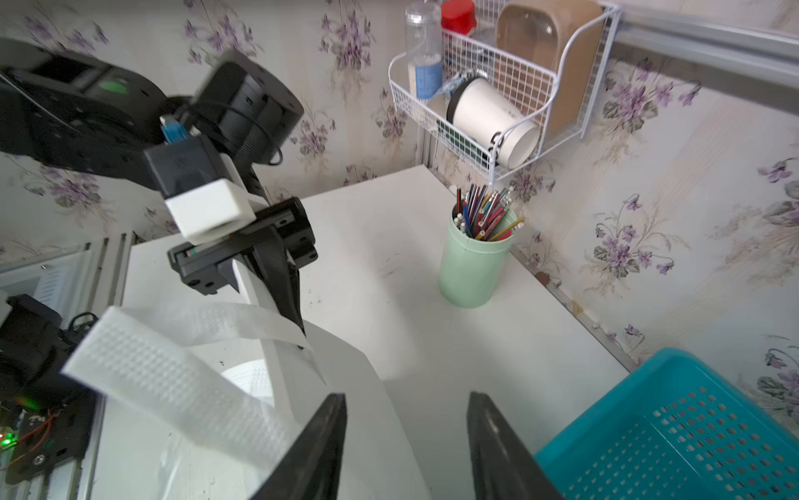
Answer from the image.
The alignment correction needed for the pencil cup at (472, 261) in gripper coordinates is 0.104 metres to the right and 0.118 metres down.
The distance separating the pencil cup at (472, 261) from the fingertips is 0.347 metres.
